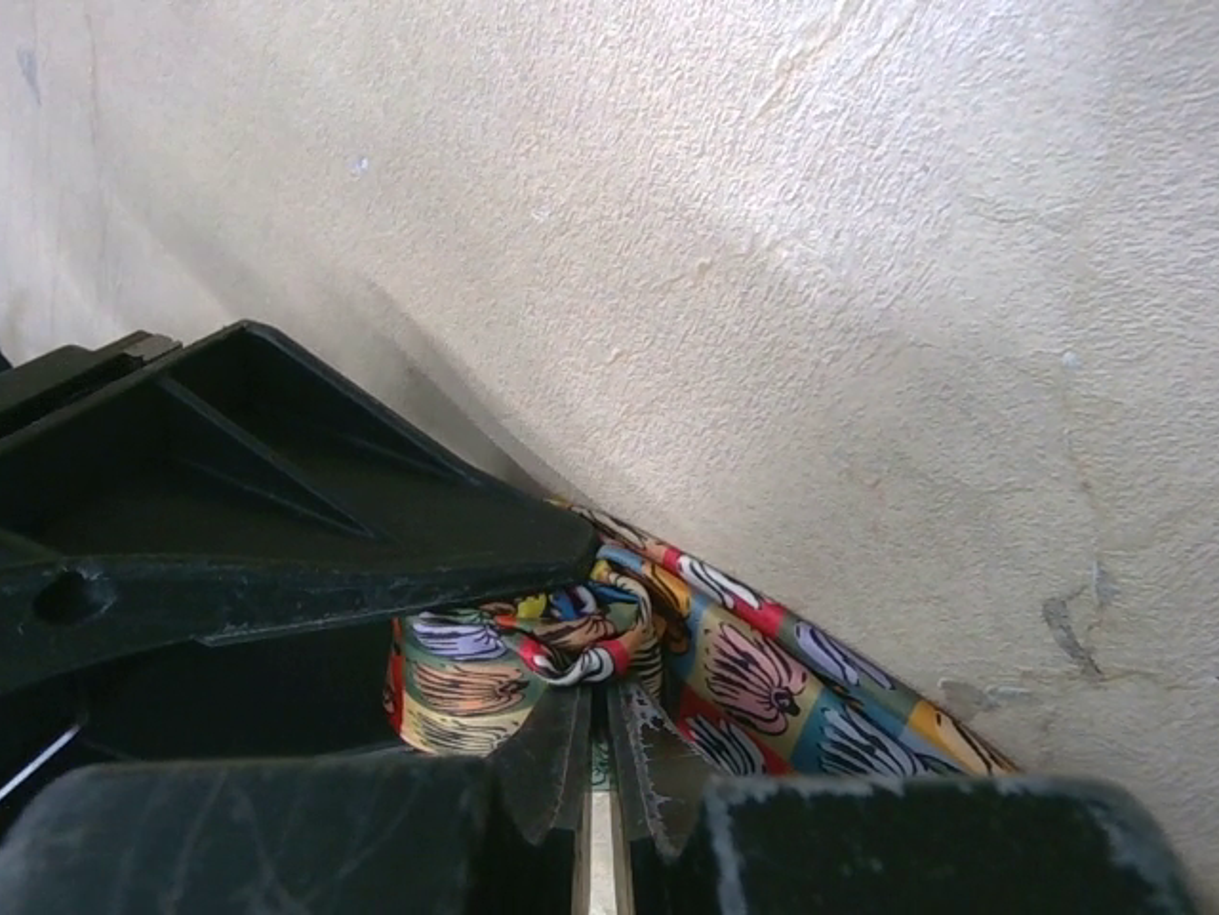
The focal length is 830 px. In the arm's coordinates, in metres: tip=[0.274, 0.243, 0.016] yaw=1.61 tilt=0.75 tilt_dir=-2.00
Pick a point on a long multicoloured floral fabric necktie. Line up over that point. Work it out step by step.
Long multicoloured floral fabric necktie: pixel (774, 696)
Spot straight below the gripper: (658, 631)
Gap right in the picture: about 0.029 m
Gap up in the picture: about 0.004 m
Picture right, in the arm's axes = (cos(yaw), sin(yaw)) = (cos(1.61), sin(1.61)) = (-0.039, 0.999)
Picture up, in the arm's axes = (-sin(yaw), cos(yaw)) = (-0.999, -0.039)
Move = gap right * picture right + gap up * picture up = 0.029 * (-0.039, 0.999) + 0.004 * (-0.999, -0.039) = (-0.005, 0.029) m
New position = tip + move = (0.274, 0.243) + (-0.005, 0.029) = (0.269, 0.272) m
Length of the move = sqrt((-0.005)^2 + 0.029^2) = 0.029 m
Already lined up (within 0.02 m)? 0.029 >= 0.02, so no
